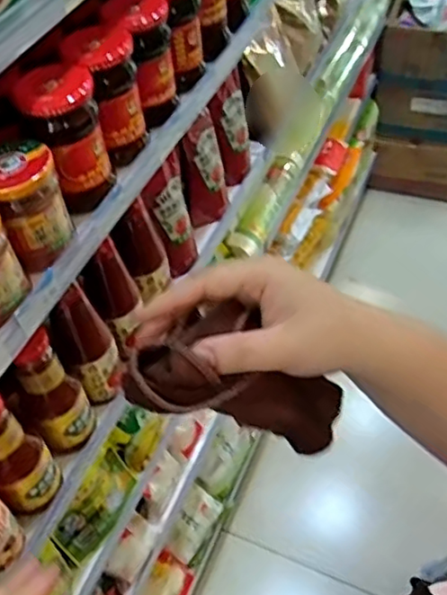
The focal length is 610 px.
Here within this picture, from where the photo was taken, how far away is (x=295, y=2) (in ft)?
3.412

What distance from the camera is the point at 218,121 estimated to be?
0.811 meters

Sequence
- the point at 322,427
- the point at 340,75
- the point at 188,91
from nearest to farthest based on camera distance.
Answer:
1. the point at 322,427
2. the point at 188,91
3. the point at 340,75

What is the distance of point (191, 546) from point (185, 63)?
2.896ft

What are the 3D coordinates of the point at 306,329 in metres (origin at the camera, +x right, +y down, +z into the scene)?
(0.044, 0.017, 0.329)

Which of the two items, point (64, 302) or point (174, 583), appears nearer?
point (64, 302)

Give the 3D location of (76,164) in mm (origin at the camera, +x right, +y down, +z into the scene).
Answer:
(-125, -113, 515)

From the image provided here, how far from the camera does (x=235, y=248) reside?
3.342 feet

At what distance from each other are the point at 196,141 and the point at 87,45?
249 mm

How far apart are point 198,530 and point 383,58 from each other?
1.351 metres

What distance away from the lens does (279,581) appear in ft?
4.370

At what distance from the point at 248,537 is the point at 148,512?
0.446 meters

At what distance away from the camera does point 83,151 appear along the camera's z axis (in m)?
0.510

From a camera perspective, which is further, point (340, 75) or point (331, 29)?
point (340, 75)

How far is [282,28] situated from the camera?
3.221ft

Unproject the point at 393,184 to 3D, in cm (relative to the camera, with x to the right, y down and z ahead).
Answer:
(54.6, -36.4, 198.6)

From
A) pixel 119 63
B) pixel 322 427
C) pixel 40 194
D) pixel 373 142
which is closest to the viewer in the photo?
pixel 322 427

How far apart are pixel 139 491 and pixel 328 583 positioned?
2.057 ft

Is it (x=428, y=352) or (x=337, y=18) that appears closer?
(x=428, y=352)

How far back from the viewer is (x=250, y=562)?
1.324 metres

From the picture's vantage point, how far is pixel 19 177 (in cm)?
45.4

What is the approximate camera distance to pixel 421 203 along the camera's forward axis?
1.972 m

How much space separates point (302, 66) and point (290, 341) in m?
0.941
